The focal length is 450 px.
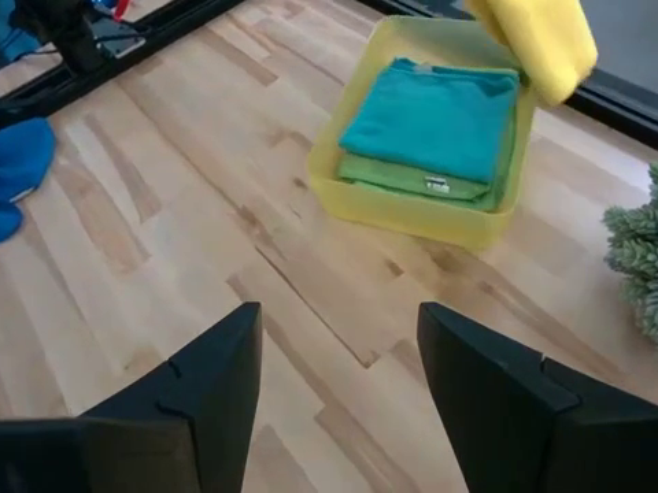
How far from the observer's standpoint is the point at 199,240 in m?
0.467

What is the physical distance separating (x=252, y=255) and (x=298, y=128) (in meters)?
0.180

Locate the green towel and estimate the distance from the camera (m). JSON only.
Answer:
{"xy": [413, 178], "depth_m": 0.441}

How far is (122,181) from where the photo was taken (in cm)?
52.9

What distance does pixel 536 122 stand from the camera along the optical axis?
0.491 meters

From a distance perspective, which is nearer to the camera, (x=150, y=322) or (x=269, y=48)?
(x=150, y=322)

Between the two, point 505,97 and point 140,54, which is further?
point 140,54

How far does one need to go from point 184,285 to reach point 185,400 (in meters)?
0.401

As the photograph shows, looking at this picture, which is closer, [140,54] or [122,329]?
[122,329]

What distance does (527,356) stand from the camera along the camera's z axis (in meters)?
0.079

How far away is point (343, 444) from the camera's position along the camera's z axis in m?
0.344

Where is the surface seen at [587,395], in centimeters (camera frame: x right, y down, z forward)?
(3.8, 2.2, 6.7)

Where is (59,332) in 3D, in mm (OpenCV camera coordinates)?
(-267, 85, 428)

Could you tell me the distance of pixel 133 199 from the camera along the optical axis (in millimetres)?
511

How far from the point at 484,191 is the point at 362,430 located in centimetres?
23.9

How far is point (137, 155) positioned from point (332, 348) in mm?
355

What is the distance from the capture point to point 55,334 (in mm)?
427

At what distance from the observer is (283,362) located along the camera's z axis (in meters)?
0.385
